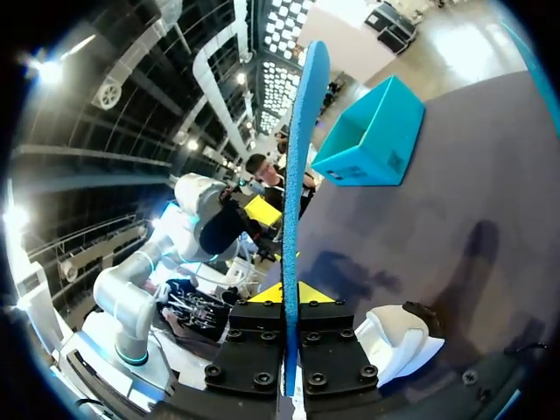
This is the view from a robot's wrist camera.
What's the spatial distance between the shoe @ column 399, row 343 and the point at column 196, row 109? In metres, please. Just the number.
7.45

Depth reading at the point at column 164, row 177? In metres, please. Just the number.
5.66

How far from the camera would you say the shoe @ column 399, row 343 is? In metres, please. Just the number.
0.12

